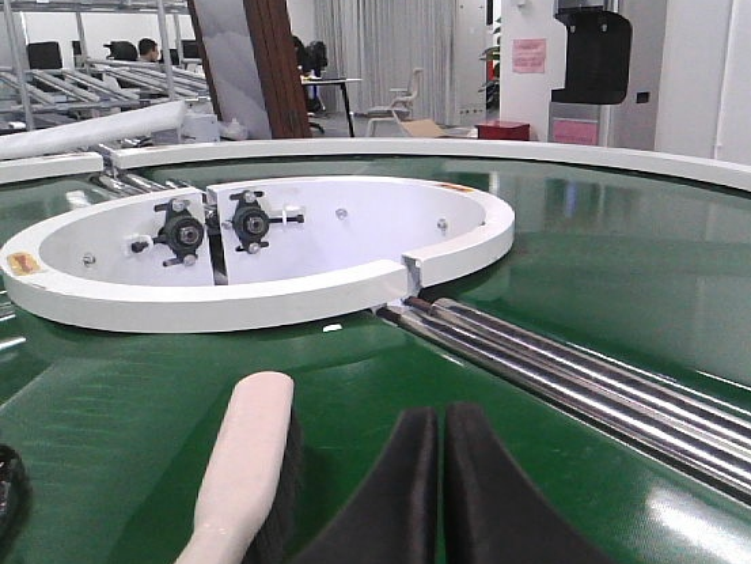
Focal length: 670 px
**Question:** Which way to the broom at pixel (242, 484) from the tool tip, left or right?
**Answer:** Left

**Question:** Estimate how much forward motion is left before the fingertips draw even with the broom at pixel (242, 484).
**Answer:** 163 millimetres

